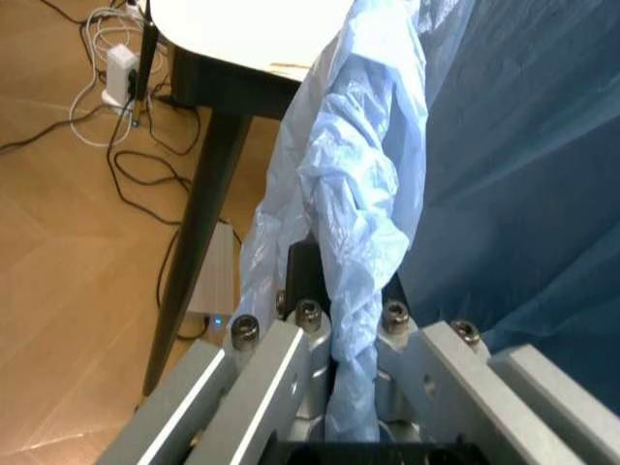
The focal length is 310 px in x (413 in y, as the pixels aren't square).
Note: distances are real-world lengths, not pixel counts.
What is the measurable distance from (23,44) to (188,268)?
1.115 meters

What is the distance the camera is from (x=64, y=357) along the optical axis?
2.410 ft

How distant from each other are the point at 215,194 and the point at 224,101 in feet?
0.517

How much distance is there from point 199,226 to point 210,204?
0.036m

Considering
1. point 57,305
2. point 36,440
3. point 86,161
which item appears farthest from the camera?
point 86,161

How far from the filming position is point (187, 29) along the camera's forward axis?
0.709ft

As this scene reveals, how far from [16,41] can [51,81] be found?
0.163 meters

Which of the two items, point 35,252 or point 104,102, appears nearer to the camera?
point 35,252

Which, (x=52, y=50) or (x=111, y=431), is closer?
(x=111, y=431)

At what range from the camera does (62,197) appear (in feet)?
2.937

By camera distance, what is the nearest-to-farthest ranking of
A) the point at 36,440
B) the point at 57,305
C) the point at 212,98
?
the point at 212,98, the point at 36,440, the point at 57,305

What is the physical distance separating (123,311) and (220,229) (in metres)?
0.330

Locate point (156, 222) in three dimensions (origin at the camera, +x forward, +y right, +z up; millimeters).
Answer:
(993, -483, 34)

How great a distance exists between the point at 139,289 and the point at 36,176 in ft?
1.268

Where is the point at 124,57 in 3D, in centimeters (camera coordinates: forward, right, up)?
(102.3, -60.6, 44.1)

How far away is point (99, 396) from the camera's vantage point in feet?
2.403

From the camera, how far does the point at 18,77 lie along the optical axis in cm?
100.1

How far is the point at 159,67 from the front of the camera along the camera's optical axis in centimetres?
130.0

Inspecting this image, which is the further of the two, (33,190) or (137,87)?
(137,87)

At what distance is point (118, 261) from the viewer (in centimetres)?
88.7

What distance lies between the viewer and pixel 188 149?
1183mm

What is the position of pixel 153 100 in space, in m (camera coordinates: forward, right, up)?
(1.211, -0.602, 0.396)

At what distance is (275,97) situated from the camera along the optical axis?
272 millimetres
